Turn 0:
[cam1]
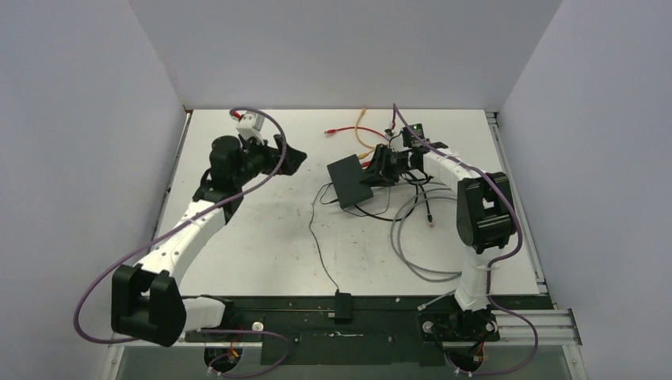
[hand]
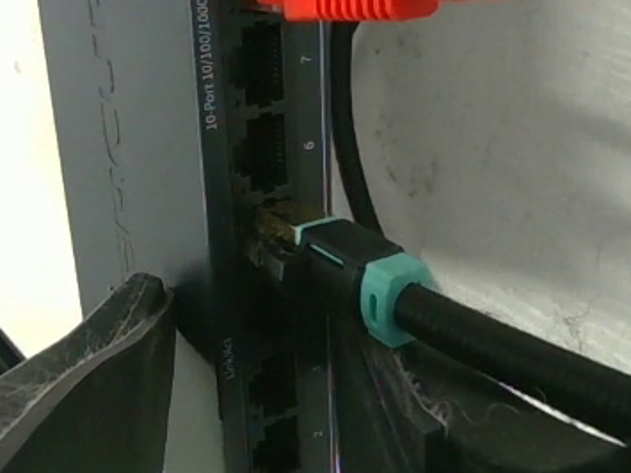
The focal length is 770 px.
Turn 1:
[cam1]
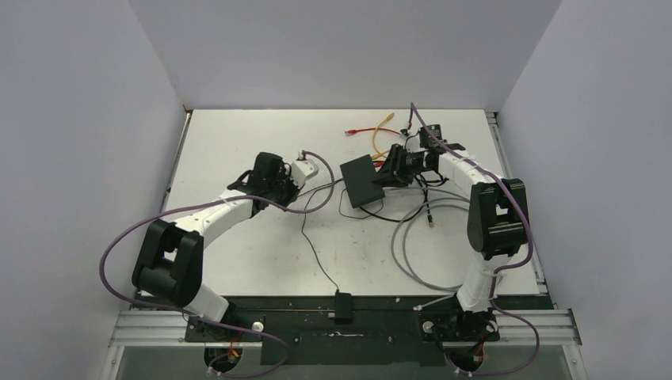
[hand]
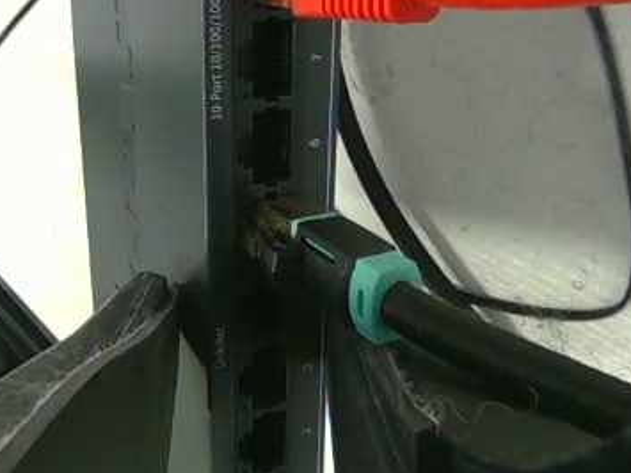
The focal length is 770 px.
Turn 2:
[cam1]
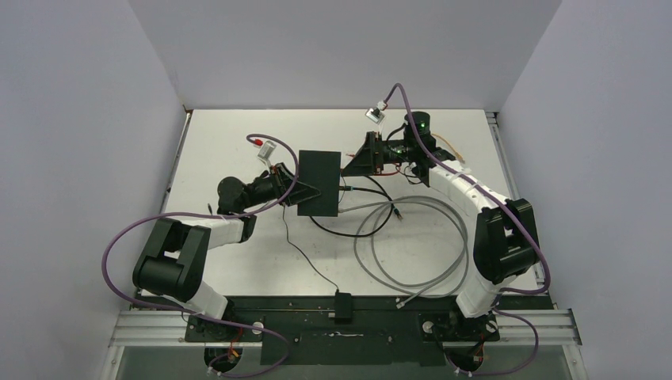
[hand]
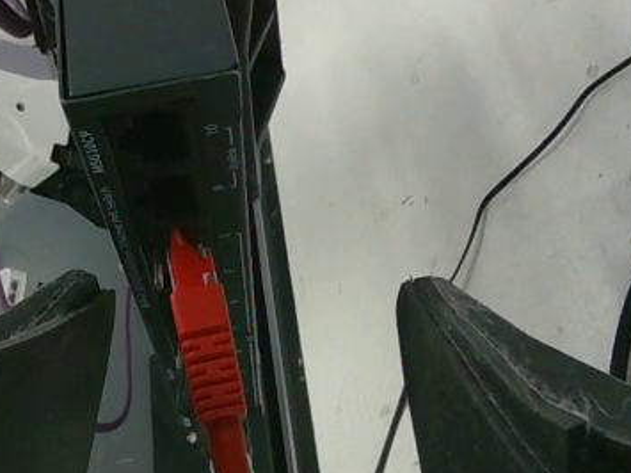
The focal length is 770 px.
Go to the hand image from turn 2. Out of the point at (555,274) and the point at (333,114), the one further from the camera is the point at (333,114).
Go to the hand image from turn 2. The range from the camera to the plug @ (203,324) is 5.0 inches.
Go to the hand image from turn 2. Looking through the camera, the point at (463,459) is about 4.2 inches away.
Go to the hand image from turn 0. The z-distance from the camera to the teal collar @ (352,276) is 4.1 inches.
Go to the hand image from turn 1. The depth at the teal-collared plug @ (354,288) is 4.2 inches.
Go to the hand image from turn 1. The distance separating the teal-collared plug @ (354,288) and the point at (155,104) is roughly 2.0 inches.
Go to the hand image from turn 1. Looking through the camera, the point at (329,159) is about 4.9 inches away.
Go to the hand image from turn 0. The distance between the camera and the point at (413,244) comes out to 9.0 inches.
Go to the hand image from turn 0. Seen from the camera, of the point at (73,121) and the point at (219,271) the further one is the point at (73,121).
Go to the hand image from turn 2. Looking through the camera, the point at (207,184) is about 5.1 inches away.
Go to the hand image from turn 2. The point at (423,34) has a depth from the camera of 19.9 inches.
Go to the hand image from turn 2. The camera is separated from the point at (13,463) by 3.7 inches.
